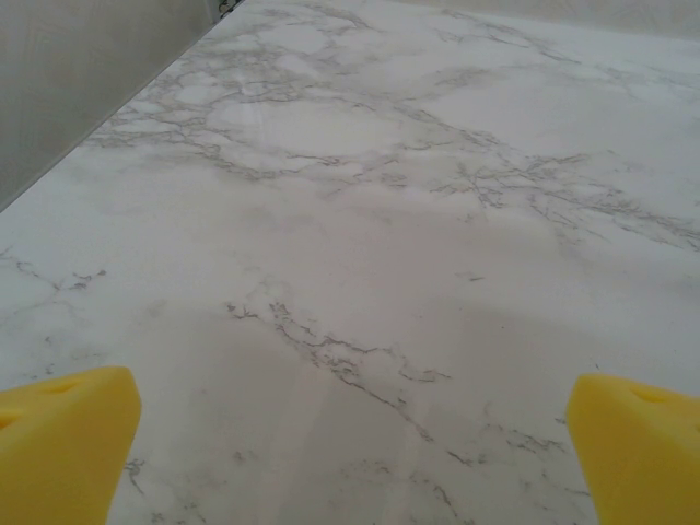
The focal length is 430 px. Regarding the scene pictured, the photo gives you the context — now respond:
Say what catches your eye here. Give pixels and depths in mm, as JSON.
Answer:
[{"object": "white marble table", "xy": [350, 219], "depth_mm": 217}]

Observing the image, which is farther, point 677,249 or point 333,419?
point 677,249

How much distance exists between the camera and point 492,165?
241 millimetres

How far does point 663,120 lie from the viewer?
10.44 inches

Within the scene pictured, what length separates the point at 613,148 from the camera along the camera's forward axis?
0.818ft

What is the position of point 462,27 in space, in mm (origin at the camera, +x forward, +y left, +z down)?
(344, -93, -190)

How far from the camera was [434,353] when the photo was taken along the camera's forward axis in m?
0.172

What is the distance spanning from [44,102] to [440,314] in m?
0.292

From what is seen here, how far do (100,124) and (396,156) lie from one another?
0.642ft

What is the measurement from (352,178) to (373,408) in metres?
0.126

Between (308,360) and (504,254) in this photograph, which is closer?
(308,360)

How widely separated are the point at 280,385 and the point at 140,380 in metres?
0.056

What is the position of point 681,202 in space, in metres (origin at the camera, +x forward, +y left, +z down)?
(0.222, -0.176, -0.031)

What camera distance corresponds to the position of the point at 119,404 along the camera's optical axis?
8.9 cm

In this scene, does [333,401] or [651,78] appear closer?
[333,401]

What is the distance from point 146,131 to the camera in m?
0.264

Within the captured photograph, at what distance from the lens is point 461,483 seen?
0.143 meters

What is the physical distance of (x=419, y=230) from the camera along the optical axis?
21.2 cm
